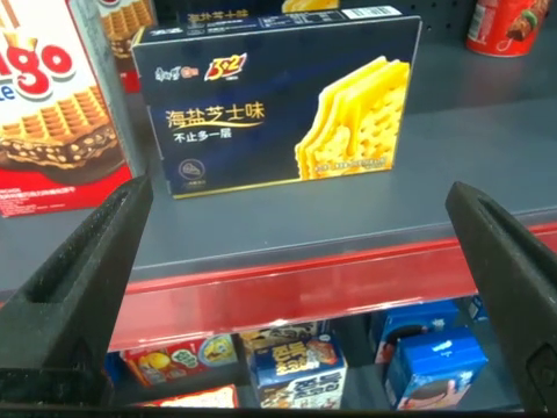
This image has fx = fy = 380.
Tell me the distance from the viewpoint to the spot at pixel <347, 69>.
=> Looks like 21.0 centimetres.
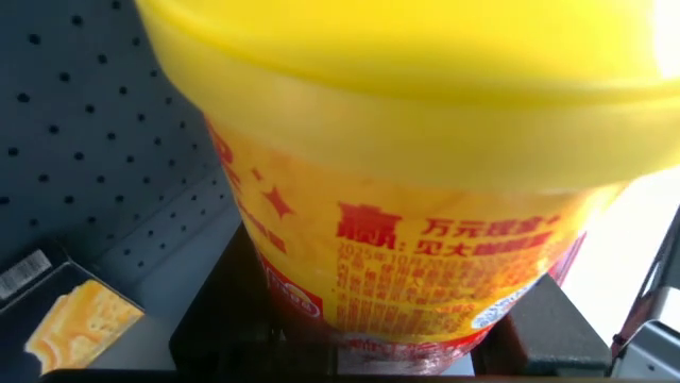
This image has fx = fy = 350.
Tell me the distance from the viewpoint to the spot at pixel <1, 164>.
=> Looks like 21.4 centimetres.
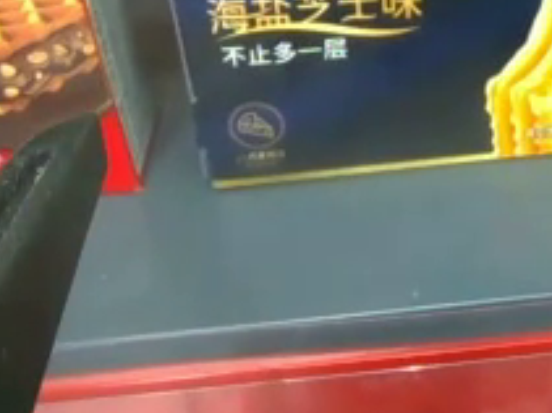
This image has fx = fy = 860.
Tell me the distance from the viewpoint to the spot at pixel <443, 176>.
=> Looks like 24.7 centimetres.
